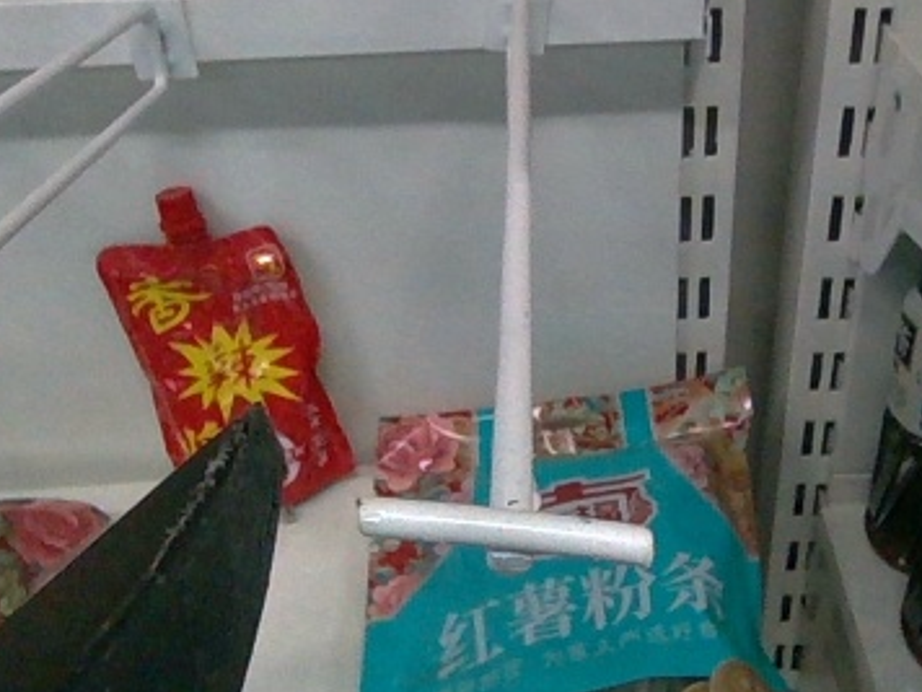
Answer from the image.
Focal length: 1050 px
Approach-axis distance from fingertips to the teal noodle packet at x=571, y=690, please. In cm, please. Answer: 18.2 cm.
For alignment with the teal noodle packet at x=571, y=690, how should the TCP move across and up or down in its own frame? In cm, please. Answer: Left by 2.2 cm / down by 28.9 cm.
